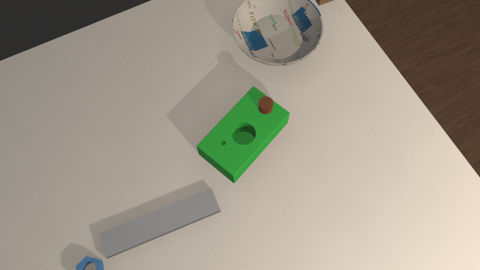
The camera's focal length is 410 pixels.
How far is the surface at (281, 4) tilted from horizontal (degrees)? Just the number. 42
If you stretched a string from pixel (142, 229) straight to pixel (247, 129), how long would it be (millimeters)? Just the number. 173
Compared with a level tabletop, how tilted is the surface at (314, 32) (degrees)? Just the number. 47
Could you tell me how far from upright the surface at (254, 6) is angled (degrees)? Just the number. 44
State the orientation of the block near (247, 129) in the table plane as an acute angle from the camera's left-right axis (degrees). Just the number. 50
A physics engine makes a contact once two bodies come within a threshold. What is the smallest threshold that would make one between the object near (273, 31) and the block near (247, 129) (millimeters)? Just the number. 35
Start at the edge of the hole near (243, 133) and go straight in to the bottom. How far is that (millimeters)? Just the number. 29
